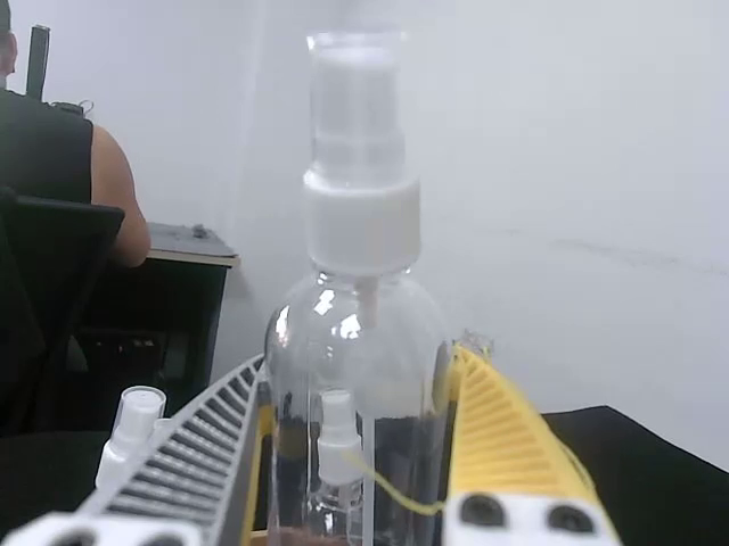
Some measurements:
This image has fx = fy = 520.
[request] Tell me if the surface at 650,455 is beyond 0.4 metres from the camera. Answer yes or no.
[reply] Yes
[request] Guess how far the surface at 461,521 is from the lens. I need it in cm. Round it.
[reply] 7 centimetres
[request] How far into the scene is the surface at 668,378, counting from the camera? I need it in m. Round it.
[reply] 0.71 metres
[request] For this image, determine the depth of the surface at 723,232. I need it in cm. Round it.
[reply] 67 centimetres
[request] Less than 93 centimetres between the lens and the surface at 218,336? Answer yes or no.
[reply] No
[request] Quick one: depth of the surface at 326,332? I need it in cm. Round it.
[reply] 11 centimetres
